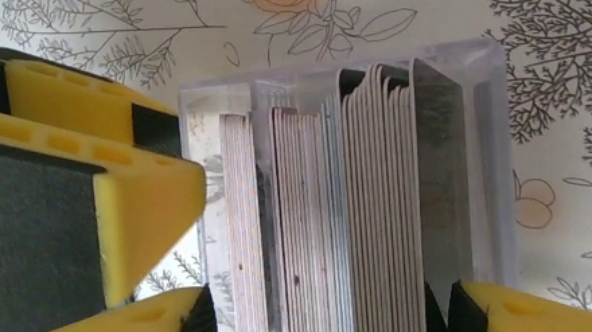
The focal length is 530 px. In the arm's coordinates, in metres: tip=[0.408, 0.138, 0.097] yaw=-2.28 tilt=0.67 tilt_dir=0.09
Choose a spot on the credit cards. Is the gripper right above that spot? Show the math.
Credit cards: pixel (343, 231)
Going straight down, the gripper lands at: (364, 287)
Offset right in the image ≈ -0.006 m
Offset up in the image ≈ 0.010 m
Image right, in the arm's axes = (cos(yaw), sin(yaw)) = (cos(-2.28), sin(-2.28)) = (-0.651, -0.759)
Image up, in the arm's axes = (-sin(yaw), cos(yaw)) = (0.759, -0.651)
Move = offset right × image right + offset up × image up = -0.006 × (-0.651, -0.759) + 0.010 × (0.759, -0.651) = (0.011, -0.002) m
Goal = tip + move = (0.408, 0.138) + (0.011, -0.002) = (0.419, 0.136) m
Distance to move = √(0.011² + (-0.002)²) = 0.011 m
Lined up (within 0.02 m)? 0.011 < 0.02, so yes
